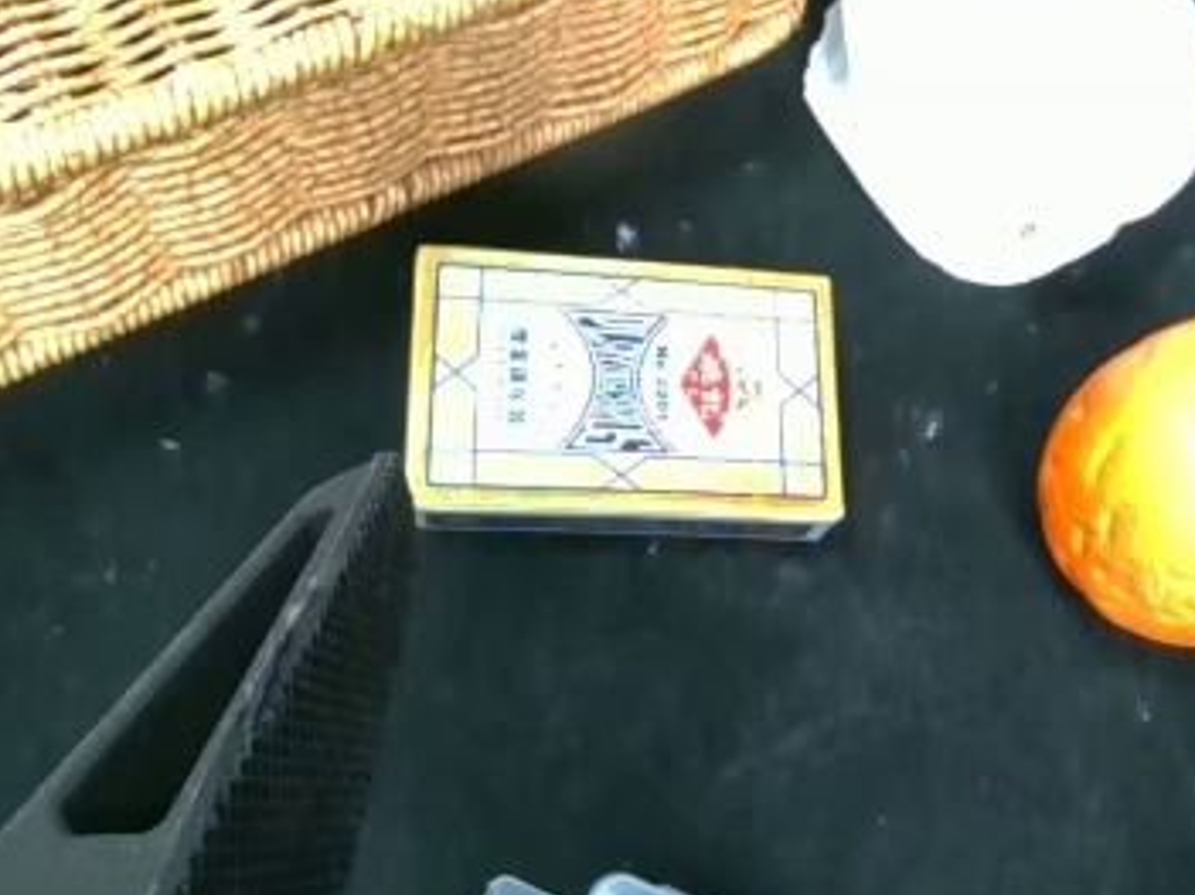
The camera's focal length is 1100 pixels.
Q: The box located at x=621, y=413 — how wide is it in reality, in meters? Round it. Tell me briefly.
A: The true width of the box located at x=621, y=413 is 0.06 m.
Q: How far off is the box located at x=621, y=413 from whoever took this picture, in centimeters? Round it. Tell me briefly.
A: The camera is separated from the box located at x=621, y=413 by 24 cm.
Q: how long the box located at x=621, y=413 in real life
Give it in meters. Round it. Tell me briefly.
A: Measured along its longest side, the box located at x=621, y=413 is about 0.09 m.
